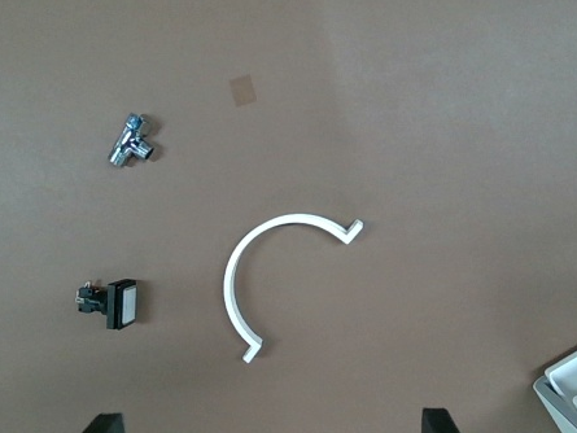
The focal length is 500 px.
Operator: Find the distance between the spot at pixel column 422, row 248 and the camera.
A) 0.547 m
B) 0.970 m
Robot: A
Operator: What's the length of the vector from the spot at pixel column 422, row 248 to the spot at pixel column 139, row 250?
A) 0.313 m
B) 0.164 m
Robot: A
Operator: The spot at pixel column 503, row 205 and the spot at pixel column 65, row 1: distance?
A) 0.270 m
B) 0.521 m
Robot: B
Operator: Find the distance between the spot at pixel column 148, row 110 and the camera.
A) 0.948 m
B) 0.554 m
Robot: B
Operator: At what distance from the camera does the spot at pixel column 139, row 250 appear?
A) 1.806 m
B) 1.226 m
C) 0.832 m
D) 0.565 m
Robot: D
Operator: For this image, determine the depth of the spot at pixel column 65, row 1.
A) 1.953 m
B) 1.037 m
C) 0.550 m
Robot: C
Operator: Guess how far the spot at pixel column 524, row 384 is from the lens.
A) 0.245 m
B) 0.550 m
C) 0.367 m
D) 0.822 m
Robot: B
